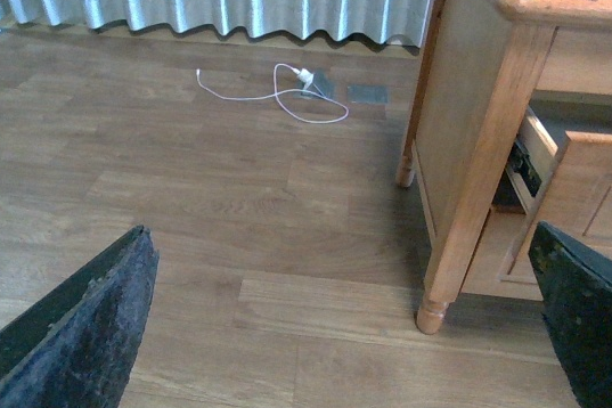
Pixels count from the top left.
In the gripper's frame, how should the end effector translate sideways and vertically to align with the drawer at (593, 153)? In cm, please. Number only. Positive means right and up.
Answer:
25.8, -13.4
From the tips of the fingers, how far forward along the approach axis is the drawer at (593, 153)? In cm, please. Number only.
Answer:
26.8
